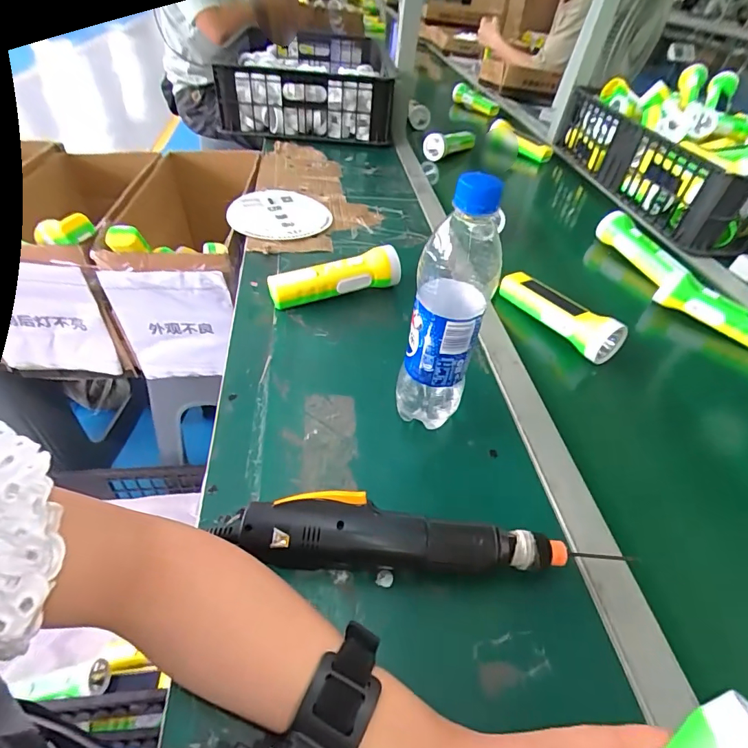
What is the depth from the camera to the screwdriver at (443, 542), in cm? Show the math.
Opposite edges: (244, 550), (626, 559)
Actual span parallel to the image plane ≈ 29.1 cm
Span in pixels = √((626 − 244)² + (559 − 550)²) = 382 px
Focal length ≈ 440 px
Distance from the camera = focal length × actual span / span in pixels = 440 × 29.1 / 382 = 33.5 cm
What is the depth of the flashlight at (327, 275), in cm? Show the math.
Opposite edges: (269, 295), (400, 262)
Actual span parallel to the image plane ≈ 17.4 cm
Span in pixels = √((400 − 269)² + (295 − 262)²) = 135 px
Distance from the camera = focal length × actual span / span in pixels = 440 × 17.4 / 135 = 56.7 cm
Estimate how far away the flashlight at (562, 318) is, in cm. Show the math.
Opposite edges: (501, 279), (618, 350)
Actual span parallel to the image plane ≈ 17.8 cm
Span in pixels = √((618 − 501)² + (350 − 279)²) = 137 px
Distance from the camera = focal length × actual span / span in pixels = 440 × 17.8 / 137 = 57.2 cm
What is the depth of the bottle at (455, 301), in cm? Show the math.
Opposite edges: (489, 174), (410, 421)
Actual span parallel to the image plane ≈ 22.3 cm
Span in pixels = √((489 − 410)² + (421 − 174)²) = 259 px
Distance from the camera = focal length × actual span / span in pixels = 440 × 22.3 / 259 = 37.9 cm
